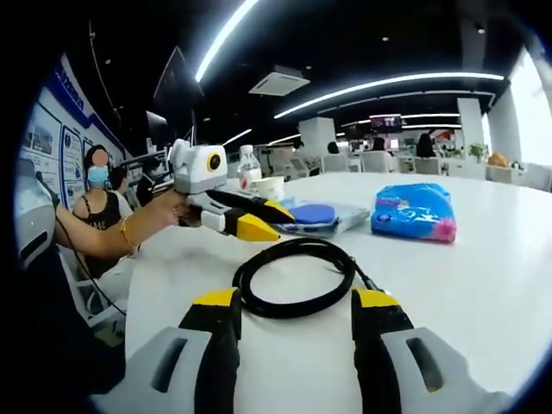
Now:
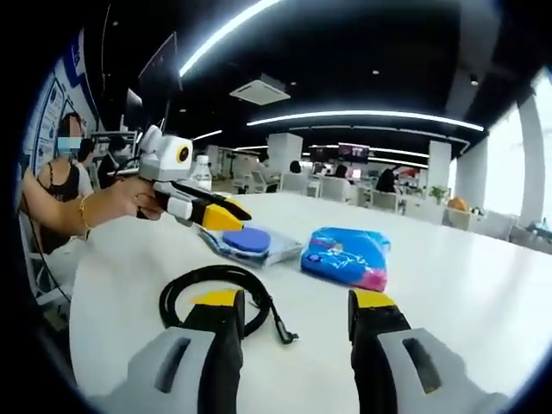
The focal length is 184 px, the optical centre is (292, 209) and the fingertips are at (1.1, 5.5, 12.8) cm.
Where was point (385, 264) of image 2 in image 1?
[452, 211]
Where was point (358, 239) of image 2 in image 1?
[421, 192]
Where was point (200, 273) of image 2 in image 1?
[272, 252]
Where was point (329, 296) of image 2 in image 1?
[403, 252]
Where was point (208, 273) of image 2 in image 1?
[280, 251]
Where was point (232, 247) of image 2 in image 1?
[298, 224]
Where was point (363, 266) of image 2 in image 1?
[432, 218]
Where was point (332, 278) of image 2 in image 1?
[403, 235]
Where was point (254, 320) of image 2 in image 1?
[341, 286]
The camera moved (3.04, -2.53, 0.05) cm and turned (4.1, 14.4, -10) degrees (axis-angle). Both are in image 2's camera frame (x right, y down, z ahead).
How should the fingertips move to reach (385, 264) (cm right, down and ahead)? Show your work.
Match in image 1: (452, 211)
Lens distortion: large, but it mostly cancels out here
With the camera's turn undone = (452, 211) rotated by (-4.1, -14.4, 10) degrees = (382, 243)
Disparity in y = 243 - 264 = -21 px
Pixels from centre = 243 - 209 = 34 px
Depth = (focal length × move down - pixels from centre × move ahead) / disparity = (184 × (-2.53) - 34 × 0.05) / (-21) = (-465.52 - 1.7) / (-21) = -467.22 / (-21) = 22.2 cm
Right of the camera ≈ 12.7 cm
Down from the camera ≈ 7.5 cm
Offset = (right, down, depth) - fingertips = (12.7, 7.5, 22.2) - (1.1, 5.5, 12.8) = (11.6, 2.0, 9.4) cm
Is that point where the fingertips would close? no
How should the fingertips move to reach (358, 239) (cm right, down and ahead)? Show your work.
Match in image 1: (421, 192)
Lens distortion: too large to triangulate
Depth ≈ 26.8 cm
Right of the camera ≈ 10.1 cm
Down from the camera ≈ 4.5 cm
Offset = (right, down, depth) - fingertips = (10.1, 4.5, 26.8) - (1.1, 5.5, 12.8) = (9.0, -1.0, 14.0) cm
Is that point where the fingertips would close? no
